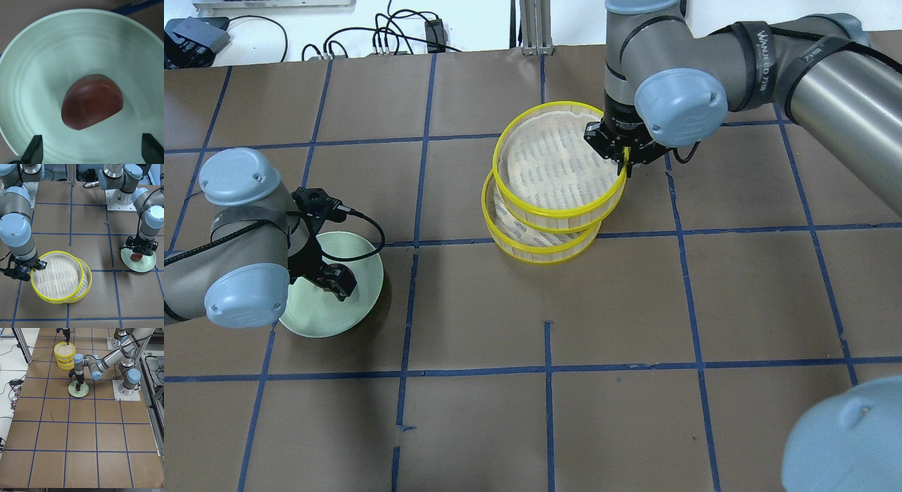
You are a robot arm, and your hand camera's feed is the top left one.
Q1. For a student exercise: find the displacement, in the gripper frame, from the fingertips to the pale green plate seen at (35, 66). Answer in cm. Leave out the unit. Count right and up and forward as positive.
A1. -6.1, 7.1, 3.0

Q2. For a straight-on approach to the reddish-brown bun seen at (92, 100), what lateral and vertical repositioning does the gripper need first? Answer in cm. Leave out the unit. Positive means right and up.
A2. 0.1, 4.0

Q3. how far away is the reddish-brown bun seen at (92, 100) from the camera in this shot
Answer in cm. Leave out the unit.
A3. 14.8

